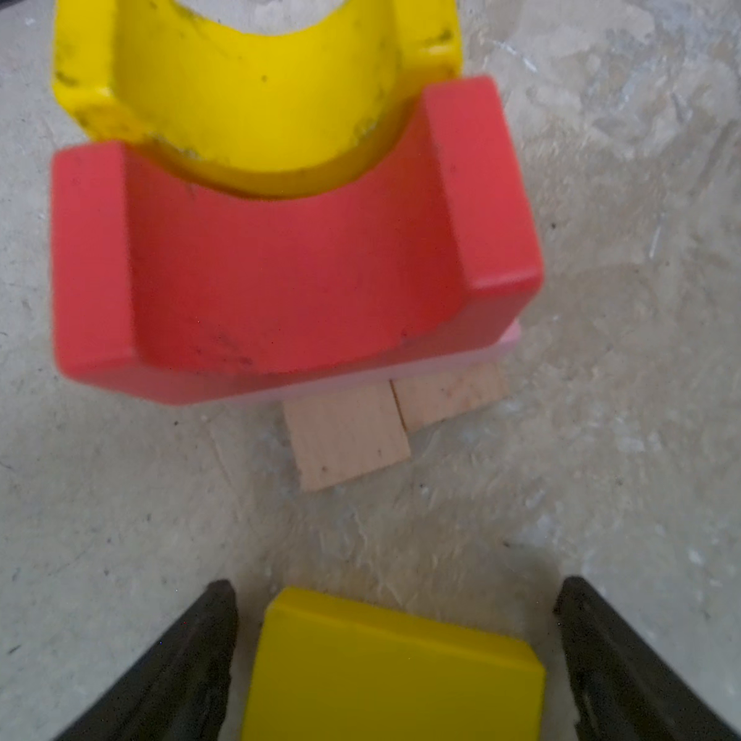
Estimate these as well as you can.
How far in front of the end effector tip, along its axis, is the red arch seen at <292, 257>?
0.008 metres
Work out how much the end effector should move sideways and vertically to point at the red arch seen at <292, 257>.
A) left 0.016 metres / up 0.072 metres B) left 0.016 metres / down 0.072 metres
A)
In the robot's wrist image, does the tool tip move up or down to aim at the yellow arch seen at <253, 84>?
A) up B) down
A)
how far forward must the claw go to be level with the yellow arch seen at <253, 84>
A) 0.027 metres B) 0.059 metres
A)
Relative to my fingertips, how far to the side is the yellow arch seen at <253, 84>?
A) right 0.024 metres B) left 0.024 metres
B)
